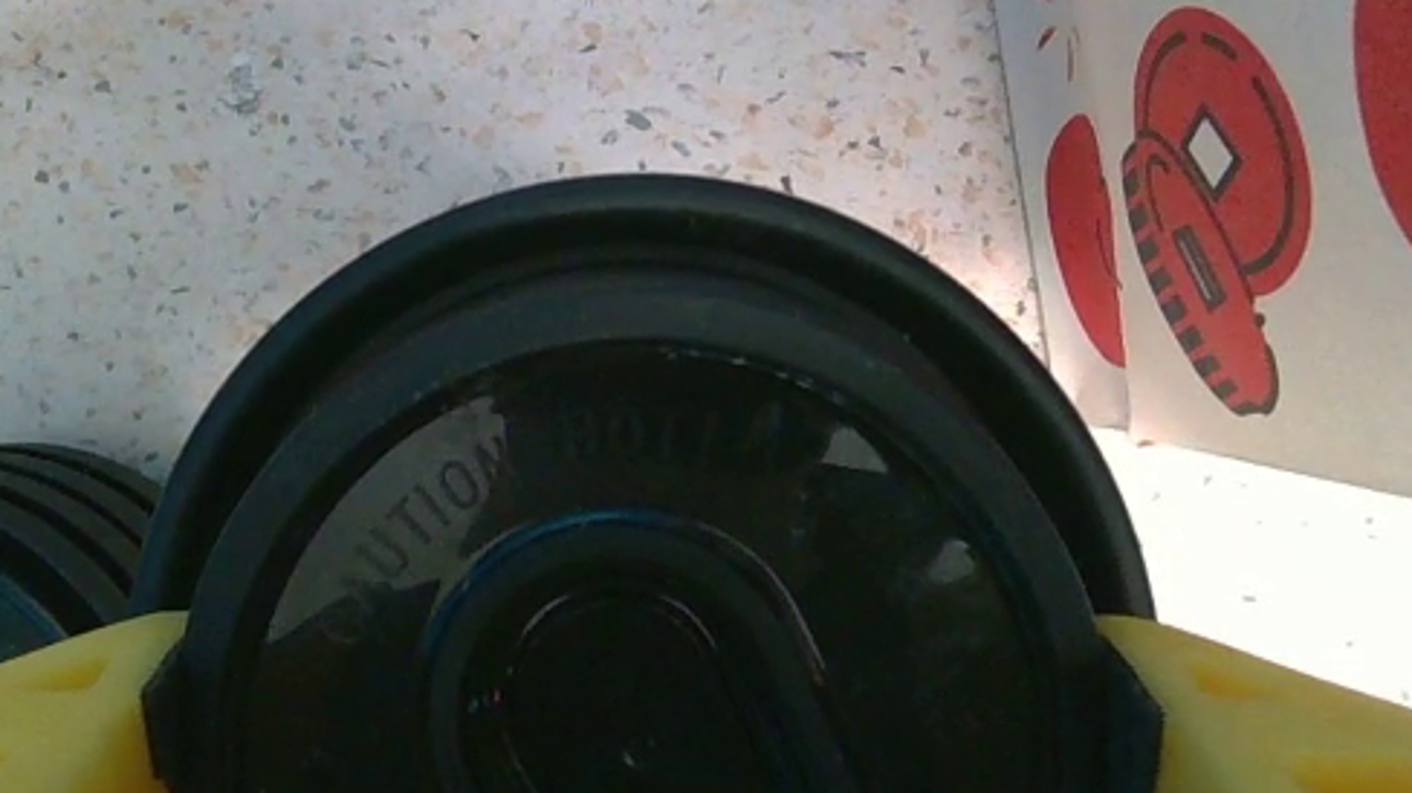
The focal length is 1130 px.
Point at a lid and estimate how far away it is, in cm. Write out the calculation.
Position in the image: (638, 629)
Edges: (188, 617), (1088, 611)
Size in the image = √((1088 - 188)² + (617 - 611)²) = 900 px
Real size ≈ 6.8 cm
Distance from the camera = focal length × real size / size in the image = 1130 × 6.8 / 900 = 8.5 cm
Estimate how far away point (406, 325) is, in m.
0.093
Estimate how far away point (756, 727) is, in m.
0.085
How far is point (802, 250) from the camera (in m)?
0.096
